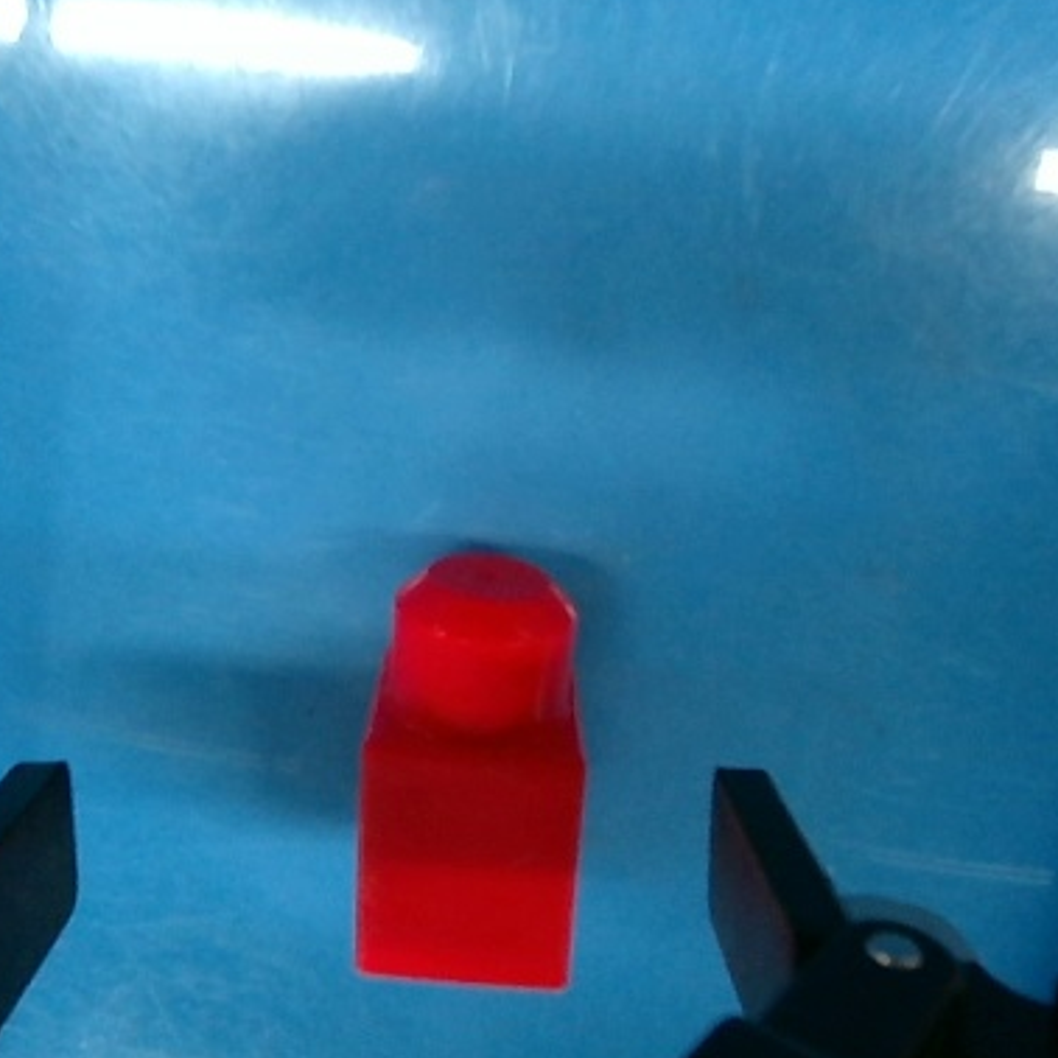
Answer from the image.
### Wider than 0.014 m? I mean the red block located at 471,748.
yes

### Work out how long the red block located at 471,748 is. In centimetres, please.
It's about 6.3 cm long.

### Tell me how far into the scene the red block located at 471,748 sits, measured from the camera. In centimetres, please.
About 15.5 cm.

